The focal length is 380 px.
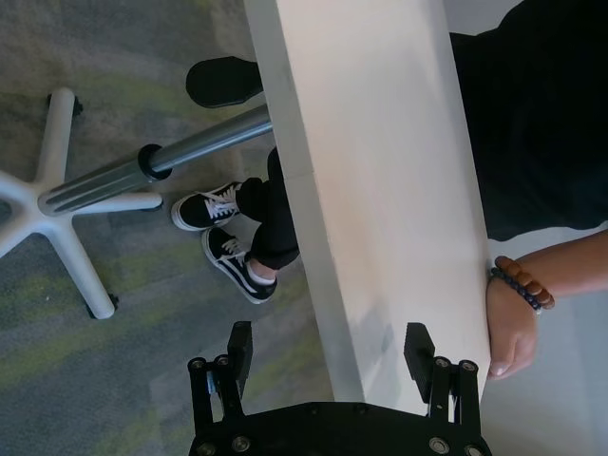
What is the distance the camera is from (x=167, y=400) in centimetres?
93.4

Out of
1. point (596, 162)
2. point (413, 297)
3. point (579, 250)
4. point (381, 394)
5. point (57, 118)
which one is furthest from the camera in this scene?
point (57, 118)

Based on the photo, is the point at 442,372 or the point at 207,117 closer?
the point at 442,372

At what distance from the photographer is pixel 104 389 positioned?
0.817 meters

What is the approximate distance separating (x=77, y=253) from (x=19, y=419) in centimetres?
32.3

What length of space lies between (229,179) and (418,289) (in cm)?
104.0

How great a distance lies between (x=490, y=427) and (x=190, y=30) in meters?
1.698

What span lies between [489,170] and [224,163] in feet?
2.750

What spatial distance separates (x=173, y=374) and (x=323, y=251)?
94.4cm

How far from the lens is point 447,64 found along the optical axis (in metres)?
0.423

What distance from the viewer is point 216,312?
1094mm

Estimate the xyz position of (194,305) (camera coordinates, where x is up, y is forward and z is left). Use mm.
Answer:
(-209, 1036, 303)

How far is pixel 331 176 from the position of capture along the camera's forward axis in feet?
0.535

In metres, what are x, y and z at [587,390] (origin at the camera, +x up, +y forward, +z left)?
(-0.514, 1.184, -0.905)

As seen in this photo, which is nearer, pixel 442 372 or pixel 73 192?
pixel 442 372

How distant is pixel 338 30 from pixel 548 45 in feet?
1.390

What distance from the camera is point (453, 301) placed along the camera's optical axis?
30.4 centimetres

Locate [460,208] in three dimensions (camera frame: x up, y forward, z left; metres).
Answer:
(0.021, 0.371, -0.155)

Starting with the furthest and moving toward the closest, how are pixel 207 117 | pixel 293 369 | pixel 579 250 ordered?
pixel 293 369 → pixel 207 117 → pixel 579 250

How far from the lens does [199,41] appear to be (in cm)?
117.5

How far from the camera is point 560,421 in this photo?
1.236 metres

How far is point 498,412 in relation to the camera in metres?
1.334

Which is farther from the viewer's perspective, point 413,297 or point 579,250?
point 579,250
